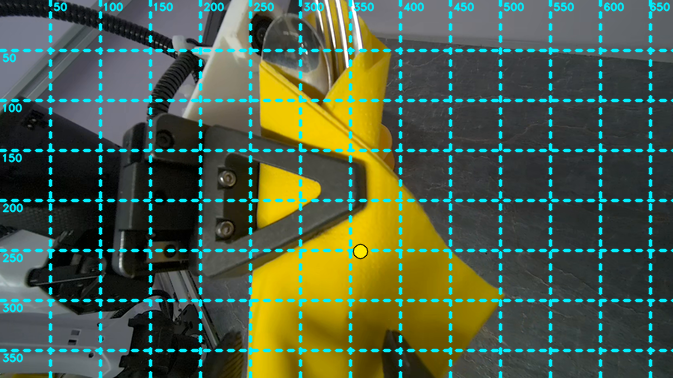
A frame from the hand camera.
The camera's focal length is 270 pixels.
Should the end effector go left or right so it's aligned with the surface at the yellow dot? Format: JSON {"estimate": "right"}
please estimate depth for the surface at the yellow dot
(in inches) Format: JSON {"estimate_in": 4}
